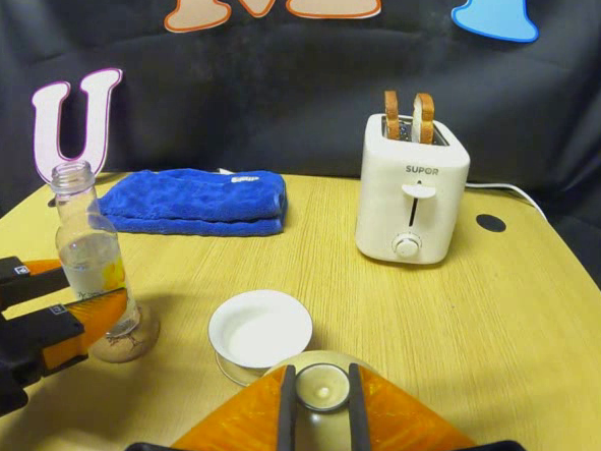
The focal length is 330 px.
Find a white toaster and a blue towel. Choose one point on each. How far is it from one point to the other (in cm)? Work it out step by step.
White toaster: pixel (414, 171), depth ≈ 34.1 cm
Blue towel: pixel (165, 202), depth ≈ 50.0 cm
Offset in the image plane ≈ 36.5 cm
Depth offset = 50.0 − 34.1 = 15.9 cm
Straight-line distance = √(offset in the image plane² + depth offset²) = √(36.5² + 15.9²) = 39.8 cm
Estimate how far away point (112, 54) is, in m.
0.46
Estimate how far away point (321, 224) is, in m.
0.51
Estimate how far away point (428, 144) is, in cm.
40.5
